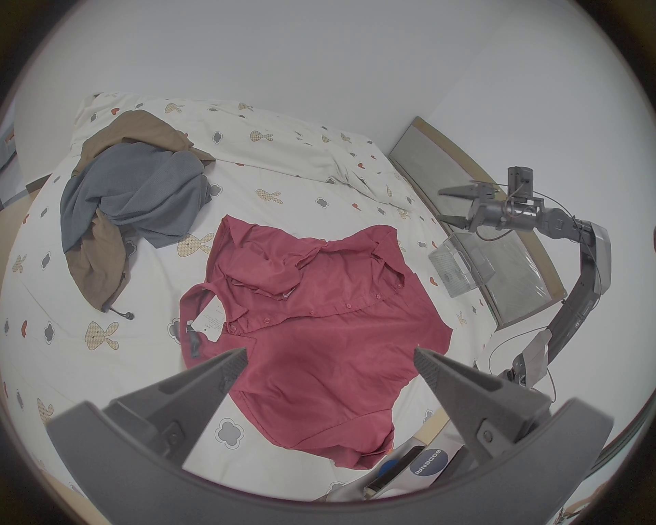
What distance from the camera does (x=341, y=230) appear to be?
53.5cm

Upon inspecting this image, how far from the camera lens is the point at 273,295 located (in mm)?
321

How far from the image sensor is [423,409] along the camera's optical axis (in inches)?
12.73

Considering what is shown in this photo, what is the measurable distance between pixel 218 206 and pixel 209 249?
0.14 metres

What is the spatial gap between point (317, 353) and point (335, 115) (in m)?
1.21

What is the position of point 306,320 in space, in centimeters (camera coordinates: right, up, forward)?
(-4.0, -10.5, 32.0)

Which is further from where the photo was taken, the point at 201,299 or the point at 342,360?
the point at 342,360

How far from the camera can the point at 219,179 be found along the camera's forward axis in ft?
1.43

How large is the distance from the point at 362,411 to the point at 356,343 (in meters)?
0.13

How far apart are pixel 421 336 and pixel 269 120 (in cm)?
106.2

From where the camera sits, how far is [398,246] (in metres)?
0.63

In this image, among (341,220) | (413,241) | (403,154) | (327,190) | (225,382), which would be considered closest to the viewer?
(225,382)

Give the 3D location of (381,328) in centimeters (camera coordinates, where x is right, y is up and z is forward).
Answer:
(12.2, -14.7, 38.0)

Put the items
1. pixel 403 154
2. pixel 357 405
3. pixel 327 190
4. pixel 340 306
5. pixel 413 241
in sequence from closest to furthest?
1. pixel 357 405
2. pixel 340 306
3. pixel 327 190
4. pixel 413 241
5. pixel 403 154

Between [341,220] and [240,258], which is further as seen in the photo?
[341,220]

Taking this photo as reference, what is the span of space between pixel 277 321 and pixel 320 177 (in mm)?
549

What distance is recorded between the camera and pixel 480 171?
2.490 feet

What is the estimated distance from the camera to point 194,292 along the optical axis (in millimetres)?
241

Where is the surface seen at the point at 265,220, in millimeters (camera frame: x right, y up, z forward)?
(-157, 110, 429)

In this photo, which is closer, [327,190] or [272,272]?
[272,272]

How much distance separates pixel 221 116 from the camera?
49.2 centimetres

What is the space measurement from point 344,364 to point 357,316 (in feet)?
0.35

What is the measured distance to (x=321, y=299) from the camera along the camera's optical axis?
1.219 ft
